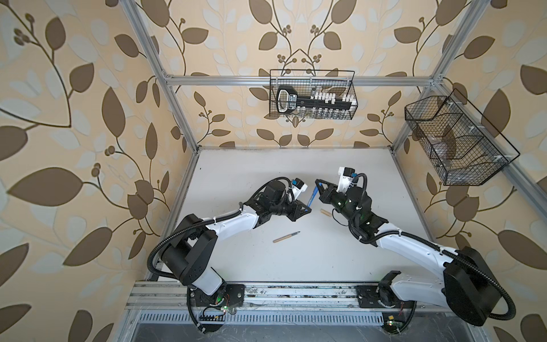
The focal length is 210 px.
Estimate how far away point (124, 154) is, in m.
0.728
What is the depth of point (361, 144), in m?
1.236
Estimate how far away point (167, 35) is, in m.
0.817
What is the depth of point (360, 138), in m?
1.198
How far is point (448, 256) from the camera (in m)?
0.448
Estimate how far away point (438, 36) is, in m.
0.806
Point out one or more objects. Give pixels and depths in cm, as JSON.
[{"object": "aluminium rear crossbar", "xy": [328, 81], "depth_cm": 91.6}, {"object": "aluminium base rail", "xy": [143, 295], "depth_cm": 76.4}, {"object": "rear wire basket", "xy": [310, 94], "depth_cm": 82.2}, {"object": "beige pen cap", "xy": [329, 214], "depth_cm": 95.0}, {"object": "black tool in basket", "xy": [288, 100], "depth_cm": 84.7}, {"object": "side wire basket", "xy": [465, 149], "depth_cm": 73.4}]
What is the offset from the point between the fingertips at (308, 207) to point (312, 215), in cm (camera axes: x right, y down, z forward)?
1.2, 3.0, -1.0
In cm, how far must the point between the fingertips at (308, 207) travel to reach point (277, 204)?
17.6
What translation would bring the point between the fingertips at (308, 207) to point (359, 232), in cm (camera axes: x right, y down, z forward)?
12.2, 3.7, -20.5
